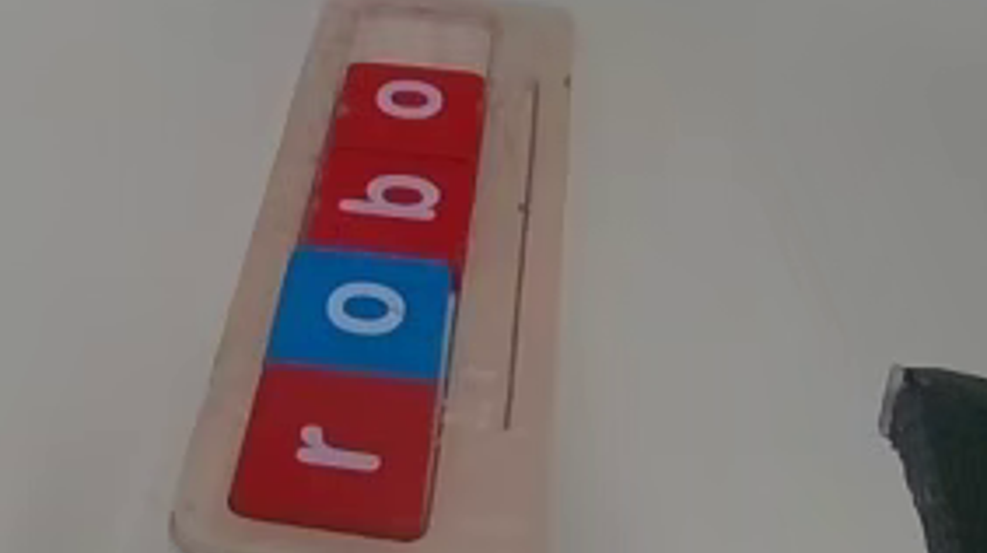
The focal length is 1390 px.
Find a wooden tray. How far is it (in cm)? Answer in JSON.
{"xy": [484, 547], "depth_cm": 19.7}
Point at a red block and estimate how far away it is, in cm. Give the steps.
Position in the image: (334, 460)
Opposite edges: (244, 442), (432, 463)
Apparent span = sqrt((432 - 244)^2 + (463 - 442)^2) = 189 px
Physical span ≈ 2.8 cm
Distance from the camera = focal length * physical span / apparent span = 1390 * 2.8 / 189 = 20.6 cm
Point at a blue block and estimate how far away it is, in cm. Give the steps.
Position in the image: (358, 313)
Opposite edges: (283, 304), (446, 321)
Apparent span = sqrt((446 - 283)^2 + (321 - 304)^2) = 164 px
Physical span ≈ 2.6 cm
Distance from the camera = focal length * physical span / apparent span = 1390 * 2.6 / 164 = 22.0 cm
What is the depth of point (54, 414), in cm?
21.9
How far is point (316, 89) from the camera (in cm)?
27.9
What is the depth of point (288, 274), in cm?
22.9
